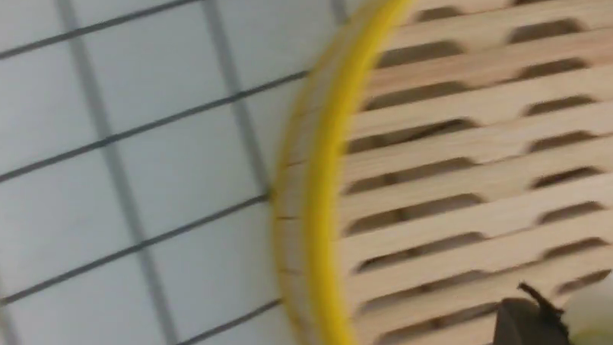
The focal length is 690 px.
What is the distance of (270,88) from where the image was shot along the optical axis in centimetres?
26.2

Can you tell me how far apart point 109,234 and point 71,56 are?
64mm

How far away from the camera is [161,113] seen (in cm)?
25.2

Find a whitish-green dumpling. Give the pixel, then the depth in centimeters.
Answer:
(609, 322), 11.2 centimeters

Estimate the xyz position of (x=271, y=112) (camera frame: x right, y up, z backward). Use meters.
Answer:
(-0.013, 0.023, -0.261)

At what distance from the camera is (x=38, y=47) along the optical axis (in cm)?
24.3

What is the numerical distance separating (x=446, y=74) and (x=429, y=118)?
17 millimetres

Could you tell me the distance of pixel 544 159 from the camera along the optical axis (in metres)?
0.253

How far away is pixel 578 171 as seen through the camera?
0.853 feet

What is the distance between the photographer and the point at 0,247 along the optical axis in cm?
23.7

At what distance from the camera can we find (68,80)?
9.65 inches

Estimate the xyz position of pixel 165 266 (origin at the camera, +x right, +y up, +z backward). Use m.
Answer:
(-0.051, -0.034, -0.250)

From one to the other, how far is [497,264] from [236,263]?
95mm

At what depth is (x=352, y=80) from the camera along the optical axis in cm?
19.8

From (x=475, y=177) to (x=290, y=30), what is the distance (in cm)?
9.0
